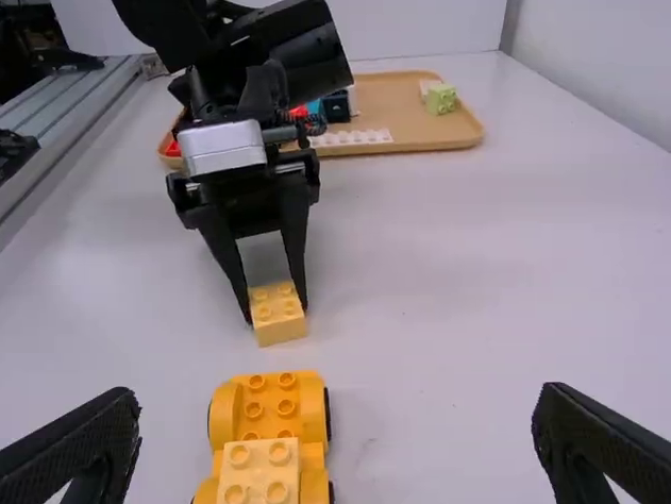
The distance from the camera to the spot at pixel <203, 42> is 0.266 m.
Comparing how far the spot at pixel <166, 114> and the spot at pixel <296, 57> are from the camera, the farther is the spot at pixel <166, 114>.
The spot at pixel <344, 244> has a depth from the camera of 0.346 m.
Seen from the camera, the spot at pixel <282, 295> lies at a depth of 0.271 m.
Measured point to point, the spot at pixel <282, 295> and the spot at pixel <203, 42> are 0.170 m apart.
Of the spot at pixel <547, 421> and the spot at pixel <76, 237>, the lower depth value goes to the spot at pixel <547, 421>.
